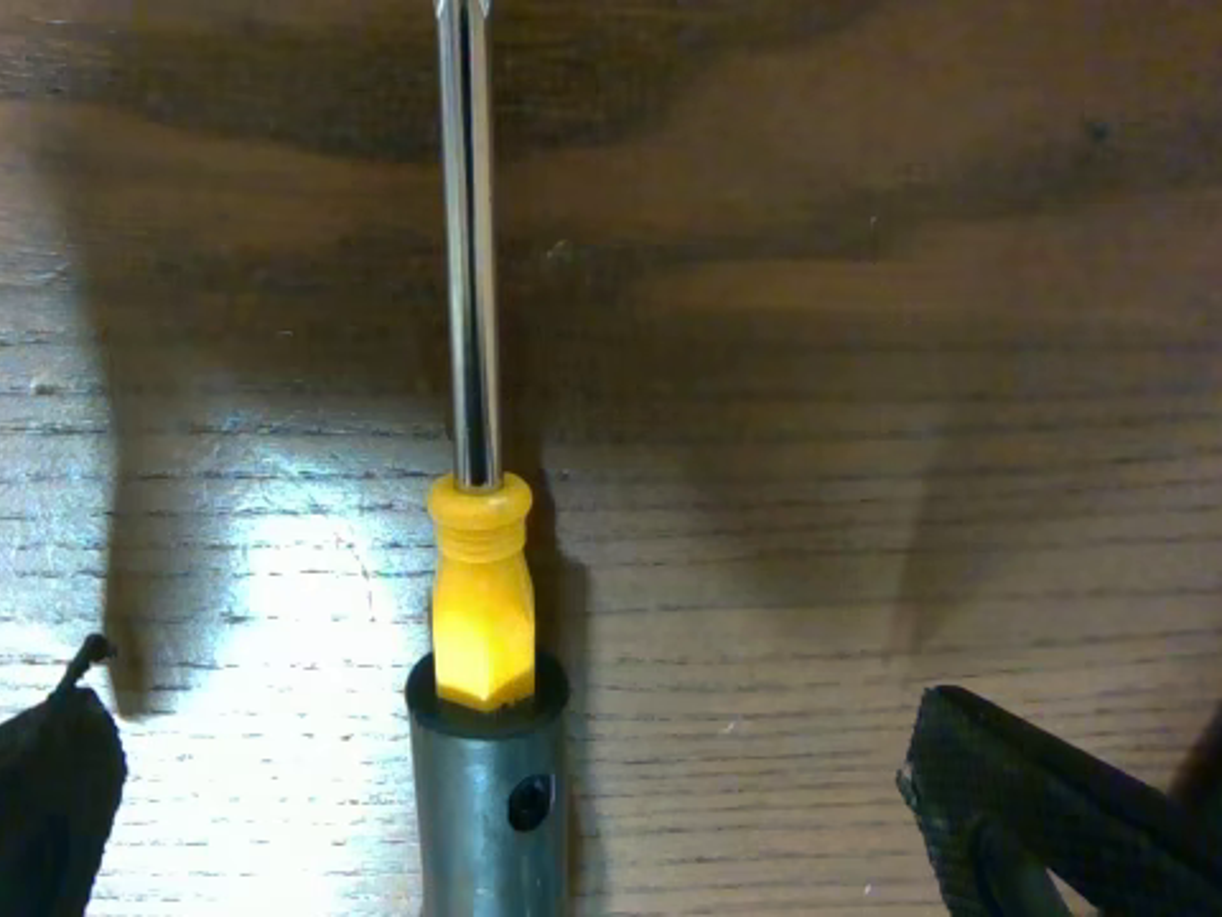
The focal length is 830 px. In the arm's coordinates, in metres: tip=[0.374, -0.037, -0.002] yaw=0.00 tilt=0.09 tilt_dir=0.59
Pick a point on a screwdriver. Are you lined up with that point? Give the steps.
Screwdriver: at (490, 689)
Spot straight below the gripper: (505, 758)
Offset right in the image: about -0.002 m
Offset up in the image: about 0.013 m
Image right, in the arm's axes = (cos(yaw), sin(yaw)) = (cos(0.00), sin(0.00)) = (1.000, 0.000)
Image up, in the arm's axes = (-sin(yaw), cos(yaw)) = (0.000, 1.000)
Move = offset right * image right + offset up * image up = -0.002 * (1.000, 0.000) + 0.013 * (0.000, 1.000) = (-0.002, 0.013) m
Target = tip + move = (0.374, -0.037) + (-0.002, 0.013) = (0.372, -0.024) m
Distance to move = sqrt((-0.002)^2 + 0.013^2) = 0.013 m
Lined up (within 0.02 m)? 0.013 < 0.02, so yes
